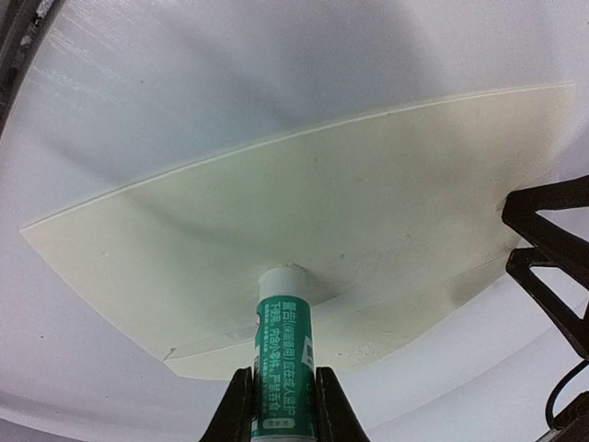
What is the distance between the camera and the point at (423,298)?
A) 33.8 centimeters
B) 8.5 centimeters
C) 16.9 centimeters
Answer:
C)
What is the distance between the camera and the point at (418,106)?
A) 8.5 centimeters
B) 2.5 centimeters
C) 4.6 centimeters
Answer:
A)
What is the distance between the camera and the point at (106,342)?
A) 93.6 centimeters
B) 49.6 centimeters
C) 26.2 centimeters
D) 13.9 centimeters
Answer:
D)
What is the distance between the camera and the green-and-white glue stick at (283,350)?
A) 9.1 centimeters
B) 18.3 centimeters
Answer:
A)
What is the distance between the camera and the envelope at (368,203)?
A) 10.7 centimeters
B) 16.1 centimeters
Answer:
A)
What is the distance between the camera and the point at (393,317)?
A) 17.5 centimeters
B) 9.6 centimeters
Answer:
A)
